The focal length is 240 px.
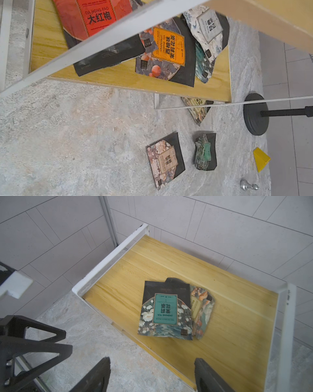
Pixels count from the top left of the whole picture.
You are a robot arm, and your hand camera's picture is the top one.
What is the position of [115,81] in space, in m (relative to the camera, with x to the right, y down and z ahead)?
(-0.043, -0.016, 0.242)

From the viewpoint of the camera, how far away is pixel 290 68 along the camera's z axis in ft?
2.54

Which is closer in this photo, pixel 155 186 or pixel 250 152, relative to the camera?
pixel 155 186

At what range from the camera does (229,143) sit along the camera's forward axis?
63.4 cm

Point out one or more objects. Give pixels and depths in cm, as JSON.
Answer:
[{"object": "black bag", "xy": [111, 59], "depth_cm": 23.3}]

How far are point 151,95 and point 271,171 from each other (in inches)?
20.89

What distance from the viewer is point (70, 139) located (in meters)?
0.37

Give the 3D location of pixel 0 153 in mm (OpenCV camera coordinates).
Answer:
(-204, 67, 304)

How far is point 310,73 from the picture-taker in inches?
28.97

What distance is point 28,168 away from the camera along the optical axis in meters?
0.33

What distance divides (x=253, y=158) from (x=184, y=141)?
0.27m

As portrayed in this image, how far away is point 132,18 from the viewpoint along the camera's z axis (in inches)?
3.31

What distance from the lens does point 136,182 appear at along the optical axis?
1.450ft

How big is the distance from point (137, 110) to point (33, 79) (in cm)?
27.3

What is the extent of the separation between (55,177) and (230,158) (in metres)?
0.43

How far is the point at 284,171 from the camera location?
77.7cm

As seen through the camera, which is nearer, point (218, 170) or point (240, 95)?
point (218, 170)

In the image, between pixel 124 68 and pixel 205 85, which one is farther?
pixel 205 85
